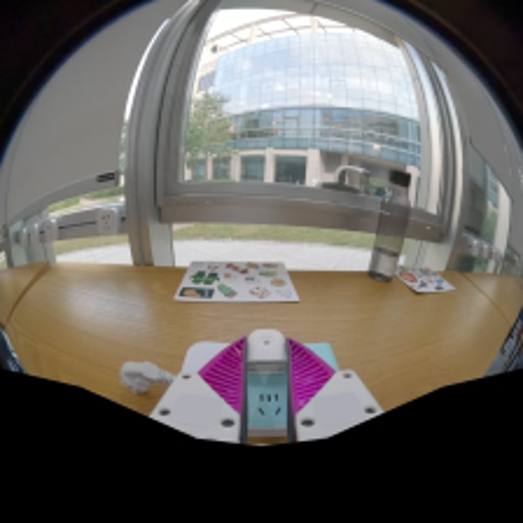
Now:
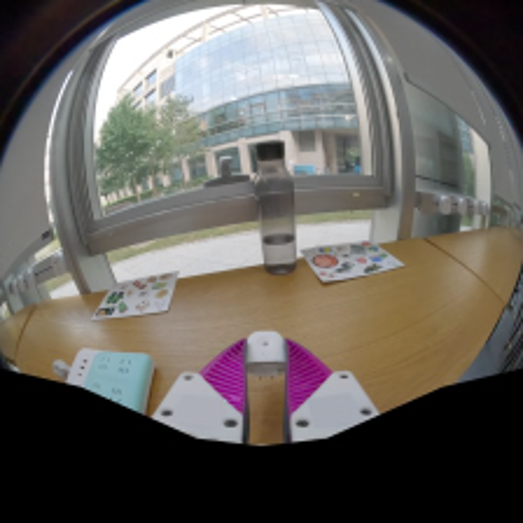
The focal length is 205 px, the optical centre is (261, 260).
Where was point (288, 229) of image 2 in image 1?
[398, 245]
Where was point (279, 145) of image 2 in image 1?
[408, 176]
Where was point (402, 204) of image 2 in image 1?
[454, 242]
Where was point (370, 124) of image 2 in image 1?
[441, 173]
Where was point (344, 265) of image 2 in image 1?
[421, 282]
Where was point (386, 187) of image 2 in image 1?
[443, 226]
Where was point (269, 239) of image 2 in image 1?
[384, 249]
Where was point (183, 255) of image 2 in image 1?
[215, 250]
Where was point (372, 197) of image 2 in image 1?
[434, 232]
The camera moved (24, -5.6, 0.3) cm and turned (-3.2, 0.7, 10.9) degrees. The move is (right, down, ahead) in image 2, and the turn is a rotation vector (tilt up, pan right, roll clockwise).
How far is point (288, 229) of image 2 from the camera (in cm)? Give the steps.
Same point in image 1: (398, 245)
Lens distortion: too large to triangulate
Depth by eye ≈ 38.4 cm
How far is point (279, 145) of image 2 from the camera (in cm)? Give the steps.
Same point in image 1: (408, 176)
Lens distortion: too large to triangulate
Depth by eye ≈ 31.4 cm
